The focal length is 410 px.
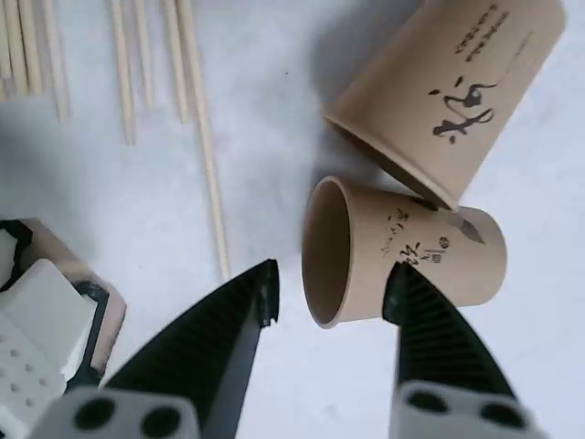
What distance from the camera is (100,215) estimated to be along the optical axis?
0.750ft

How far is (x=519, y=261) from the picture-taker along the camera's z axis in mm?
278

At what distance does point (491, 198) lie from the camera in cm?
25.6

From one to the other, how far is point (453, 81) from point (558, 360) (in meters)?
0.273

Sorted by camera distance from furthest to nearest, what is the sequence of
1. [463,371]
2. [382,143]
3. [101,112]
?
1. [101,112]
2. [382,143]
3. [463,371]

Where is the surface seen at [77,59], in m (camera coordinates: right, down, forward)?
(-0.099, -0.072, 0.196)

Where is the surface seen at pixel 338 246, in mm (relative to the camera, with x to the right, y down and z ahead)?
(31, 20, 250)

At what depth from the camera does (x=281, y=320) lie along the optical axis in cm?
27.4

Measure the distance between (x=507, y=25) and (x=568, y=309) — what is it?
0.230 m

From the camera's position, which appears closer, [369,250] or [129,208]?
[369,250]

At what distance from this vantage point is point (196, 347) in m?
0.095

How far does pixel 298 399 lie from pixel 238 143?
19.7 centimetres

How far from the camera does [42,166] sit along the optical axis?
0.215m

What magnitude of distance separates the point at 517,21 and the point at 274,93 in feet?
0.361

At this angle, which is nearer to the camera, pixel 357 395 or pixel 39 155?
pixel 39 155

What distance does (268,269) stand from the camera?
0.429ft

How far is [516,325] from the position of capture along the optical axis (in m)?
0.301

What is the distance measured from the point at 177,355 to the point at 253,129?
0.147m

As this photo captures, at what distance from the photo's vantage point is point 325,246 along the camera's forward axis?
250 millimetres

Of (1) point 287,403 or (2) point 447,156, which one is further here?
(1) point 287,403

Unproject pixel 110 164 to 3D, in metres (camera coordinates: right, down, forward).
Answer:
(-0.093, -0.026, 0.218)

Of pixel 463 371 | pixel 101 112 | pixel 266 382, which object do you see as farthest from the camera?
pixel 266 382

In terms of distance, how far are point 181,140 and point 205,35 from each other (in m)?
0.052
